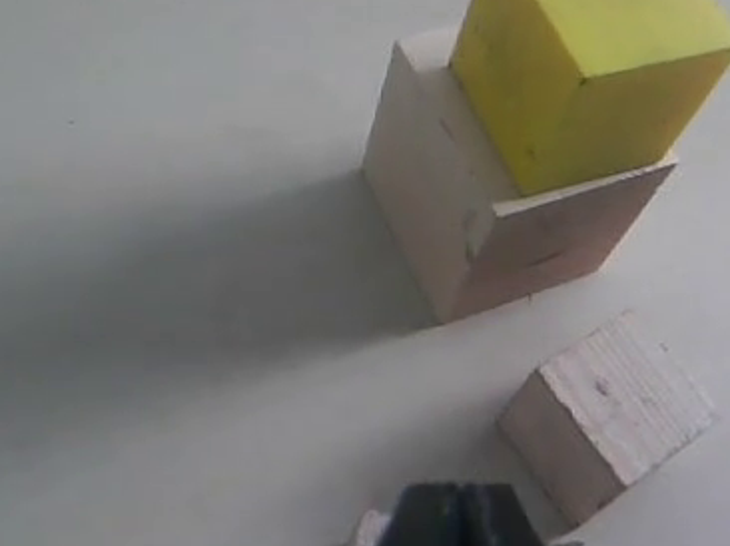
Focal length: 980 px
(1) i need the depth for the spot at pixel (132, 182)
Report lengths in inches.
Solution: 15.7 in from the camera.
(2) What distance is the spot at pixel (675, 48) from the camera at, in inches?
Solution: 11.3 in from the camera.
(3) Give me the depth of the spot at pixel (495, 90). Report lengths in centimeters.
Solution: That's 32.5 cm.
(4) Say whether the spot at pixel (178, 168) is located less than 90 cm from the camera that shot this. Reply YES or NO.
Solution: YES.
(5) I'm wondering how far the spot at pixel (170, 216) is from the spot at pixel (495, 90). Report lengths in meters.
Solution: 0.143 m
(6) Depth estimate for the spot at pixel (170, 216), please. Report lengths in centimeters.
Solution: I'd estimate 39.5 cm.
